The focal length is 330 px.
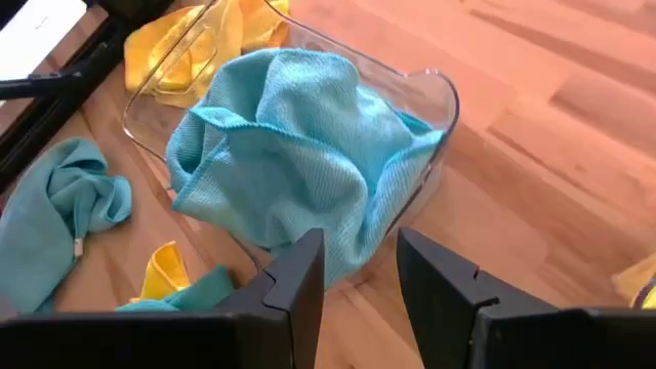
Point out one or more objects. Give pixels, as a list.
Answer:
- glossy clear plastic basket [436,97]

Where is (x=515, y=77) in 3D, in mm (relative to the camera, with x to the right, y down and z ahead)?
(160, -96, 292)

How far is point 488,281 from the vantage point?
0.07m

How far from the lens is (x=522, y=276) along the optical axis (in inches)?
9.68

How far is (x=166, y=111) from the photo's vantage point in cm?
43.7

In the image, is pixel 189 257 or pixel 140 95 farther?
pixel 140 95

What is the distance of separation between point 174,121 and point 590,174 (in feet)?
1.45

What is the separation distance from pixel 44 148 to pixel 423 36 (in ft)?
1.90

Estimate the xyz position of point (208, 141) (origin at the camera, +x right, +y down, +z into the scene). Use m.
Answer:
(-0.093, -0.033, 0.246)

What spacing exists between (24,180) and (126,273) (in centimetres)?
17.2

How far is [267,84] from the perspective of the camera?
0.21m

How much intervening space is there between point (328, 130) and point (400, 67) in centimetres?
18.3

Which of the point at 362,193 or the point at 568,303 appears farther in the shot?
the point at 568,303

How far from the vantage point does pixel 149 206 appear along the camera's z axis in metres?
0.40

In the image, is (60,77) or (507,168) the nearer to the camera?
(507,168)

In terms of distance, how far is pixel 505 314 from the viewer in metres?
0.06

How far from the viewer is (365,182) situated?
18.4 centimetres

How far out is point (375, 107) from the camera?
211mm
